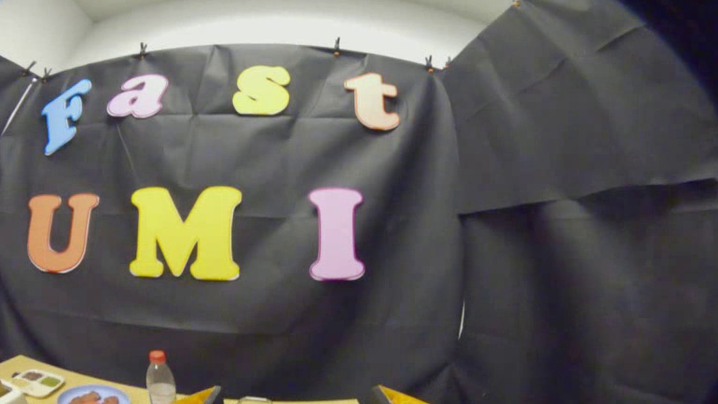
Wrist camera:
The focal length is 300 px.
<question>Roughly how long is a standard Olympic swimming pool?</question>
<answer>50 meters</answer>
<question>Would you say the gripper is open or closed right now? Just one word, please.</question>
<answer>Open</answer>
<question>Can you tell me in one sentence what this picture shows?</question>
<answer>Colorful letters spelling "Fast UMI" hang on a black cloth backdrop, above a table edge holding a bottle, a plate and a few other items, with two gripper tips at the bottom.</answer>
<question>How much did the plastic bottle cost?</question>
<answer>The photo can't tell me that.</answer>
<question>How much further away from here is the point at x=370, y=302 than the point at x=500, y=386? (Unit: cm)</question>
<answer>26.9 cm.</answer>
<question>What is the depth value of the red cap at x=158, y=355? (Unit: cm)</question>
<answer>40.6 cm.</answer>
